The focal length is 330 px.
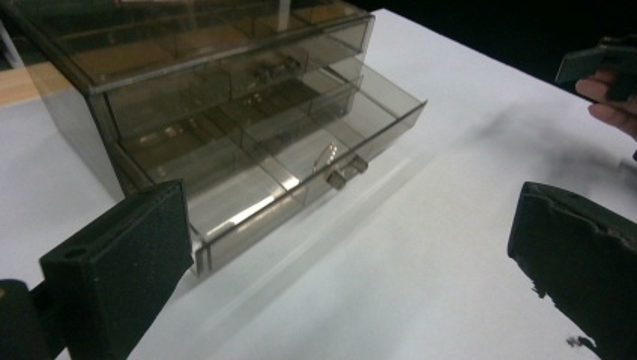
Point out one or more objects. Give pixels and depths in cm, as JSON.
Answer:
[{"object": "cabinet", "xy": [187, 68], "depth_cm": 18.0}, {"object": "drawer", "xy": [301, 150], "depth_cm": 30.6}]

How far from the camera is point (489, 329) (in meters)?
0.216

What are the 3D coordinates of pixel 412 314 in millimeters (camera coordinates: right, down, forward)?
(62, 89, 215)

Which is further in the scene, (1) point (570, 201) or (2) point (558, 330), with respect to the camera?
(2) point (558, 330)

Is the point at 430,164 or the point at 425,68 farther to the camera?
the point at 425,68

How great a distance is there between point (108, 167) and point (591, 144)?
0.512m

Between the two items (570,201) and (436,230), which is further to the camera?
(436,230)

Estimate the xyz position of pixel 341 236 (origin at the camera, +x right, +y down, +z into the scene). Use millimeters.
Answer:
(18, 42, 248)

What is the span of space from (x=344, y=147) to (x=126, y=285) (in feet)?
0.881

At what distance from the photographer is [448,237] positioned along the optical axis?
0.264 meters

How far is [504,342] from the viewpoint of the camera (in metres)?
0.211

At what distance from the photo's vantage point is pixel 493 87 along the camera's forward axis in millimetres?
469

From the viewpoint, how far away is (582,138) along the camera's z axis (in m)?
0.410

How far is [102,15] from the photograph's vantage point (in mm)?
235

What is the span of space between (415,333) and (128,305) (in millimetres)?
187

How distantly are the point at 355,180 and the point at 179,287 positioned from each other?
163mm

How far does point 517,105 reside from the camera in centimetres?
44.3

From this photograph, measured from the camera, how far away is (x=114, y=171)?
7.39 inches
